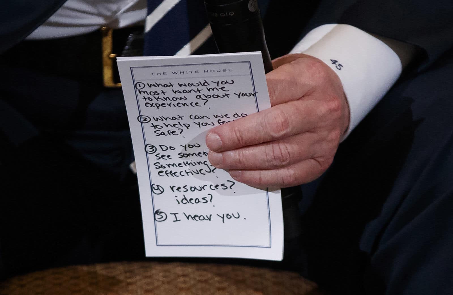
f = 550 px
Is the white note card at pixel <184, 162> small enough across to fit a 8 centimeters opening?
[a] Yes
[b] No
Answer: b
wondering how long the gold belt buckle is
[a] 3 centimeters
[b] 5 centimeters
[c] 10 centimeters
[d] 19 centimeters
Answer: b
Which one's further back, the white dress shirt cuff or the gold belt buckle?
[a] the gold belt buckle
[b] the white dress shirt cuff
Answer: a
